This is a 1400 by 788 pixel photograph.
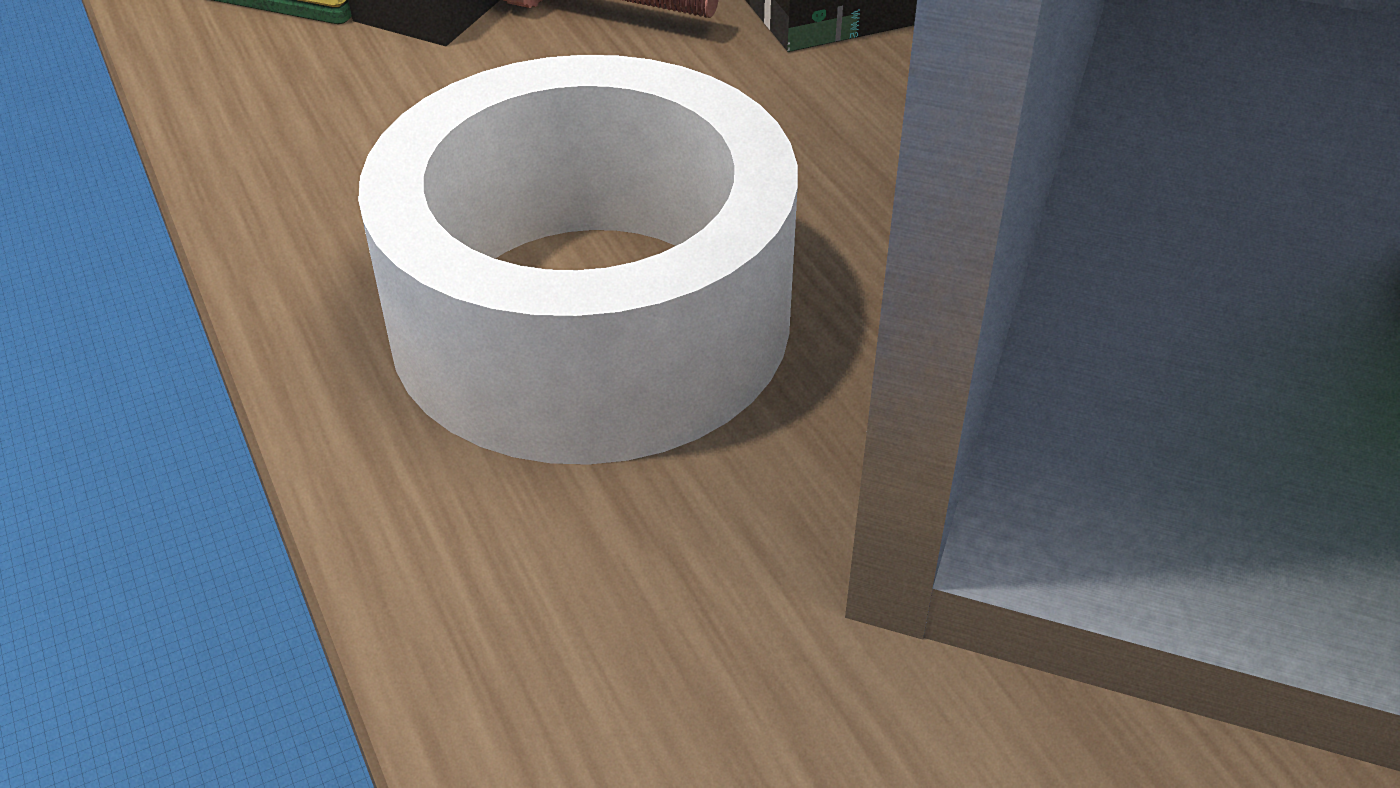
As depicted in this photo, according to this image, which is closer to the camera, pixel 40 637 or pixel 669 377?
pixel 669 377

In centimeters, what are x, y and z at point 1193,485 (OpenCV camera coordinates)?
(10.9, 2.0, 31.0)

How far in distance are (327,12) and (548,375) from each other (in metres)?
0.23

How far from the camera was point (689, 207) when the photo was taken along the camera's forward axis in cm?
38.4

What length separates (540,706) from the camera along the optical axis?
11.42 inches

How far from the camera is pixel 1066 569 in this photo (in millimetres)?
293

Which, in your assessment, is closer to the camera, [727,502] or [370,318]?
[727,502]

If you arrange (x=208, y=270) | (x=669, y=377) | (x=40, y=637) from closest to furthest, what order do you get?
(x=669, y=377)
(x=208, y=270)
(x=40, y=637)

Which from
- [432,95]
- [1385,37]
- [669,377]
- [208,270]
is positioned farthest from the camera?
[1385,37]

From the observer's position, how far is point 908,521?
0.28m

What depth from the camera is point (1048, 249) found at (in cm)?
36.9

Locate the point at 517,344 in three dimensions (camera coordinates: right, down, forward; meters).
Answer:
(-0.041, -0.011, 0.312)

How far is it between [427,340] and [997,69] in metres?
0.17

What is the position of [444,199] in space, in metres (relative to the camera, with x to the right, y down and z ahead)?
(-0.066, -0.050, 0.361)

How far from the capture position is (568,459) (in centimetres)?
33.7

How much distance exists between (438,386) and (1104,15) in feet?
0.84

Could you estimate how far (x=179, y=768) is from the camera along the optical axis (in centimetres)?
97.0

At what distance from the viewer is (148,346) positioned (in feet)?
4.18

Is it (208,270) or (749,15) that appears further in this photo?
(749,15)

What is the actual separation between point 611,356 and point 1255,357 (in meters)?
0.16

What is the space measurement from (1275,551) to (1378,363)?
0.234 feet

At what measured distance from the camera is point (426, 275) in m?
0.31

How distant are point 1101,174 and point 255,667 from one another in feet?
2.68
